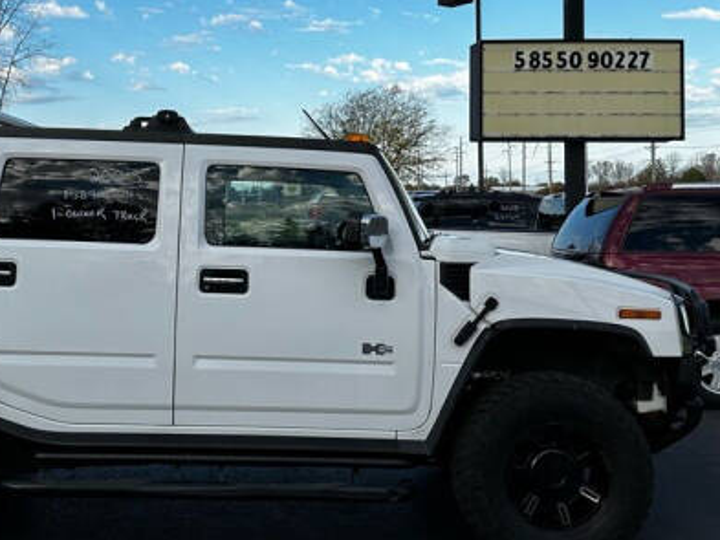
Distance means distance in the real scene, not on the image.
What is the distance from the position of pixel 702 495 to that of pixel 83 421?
11.5 ft

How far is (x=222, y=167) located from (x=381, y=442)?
4.63 ft

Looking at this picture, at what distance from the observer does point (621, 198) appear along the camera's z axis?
8.59 meters

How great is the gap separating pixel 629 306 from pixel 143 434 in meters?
2.24

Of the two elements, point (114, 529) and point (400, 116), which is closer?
point (114, 529)

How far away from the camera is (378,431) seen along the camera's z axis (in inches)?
175

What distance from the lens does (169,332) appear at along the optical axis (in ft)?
14.2

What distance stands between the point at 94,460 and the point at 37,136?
1.48m

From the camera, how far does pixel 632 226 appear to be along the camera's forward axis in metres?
8.25

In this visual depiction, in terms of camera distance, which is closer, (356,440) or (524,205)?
(356,440)

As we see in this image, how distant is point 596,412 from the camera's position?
4.48 m

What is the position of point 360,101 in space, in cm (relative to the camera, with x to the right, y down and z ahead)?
(-1, -791, 4589)

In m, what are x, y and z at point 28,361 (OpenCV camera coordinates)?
(-1.46, 0.40, 4.30)

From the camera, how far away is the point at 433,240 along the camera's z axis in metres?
4.55

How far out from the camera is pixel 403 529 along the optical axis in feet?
16.9

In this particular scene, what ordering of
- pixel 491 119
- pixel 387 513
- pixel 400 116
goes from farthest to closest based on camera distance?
pixel 400 116 → pixel 491 119 → pixel 387 513

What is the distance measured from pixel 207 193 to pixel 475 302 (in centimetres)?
129

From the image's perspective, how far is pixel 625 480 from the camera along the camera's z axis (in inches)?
177

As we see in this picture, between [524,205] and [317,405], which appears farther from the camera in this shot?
[524,205]

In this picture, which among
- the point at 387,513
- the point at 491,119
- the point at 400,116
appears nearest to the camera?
the point at 387,513

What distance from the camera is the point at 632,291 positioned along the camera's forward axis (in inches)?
182

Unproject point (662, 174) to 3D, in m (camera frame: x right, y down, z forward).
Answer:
(16.58, -5.35, 55.68)

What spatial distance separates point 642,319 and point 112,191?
2.45 metres
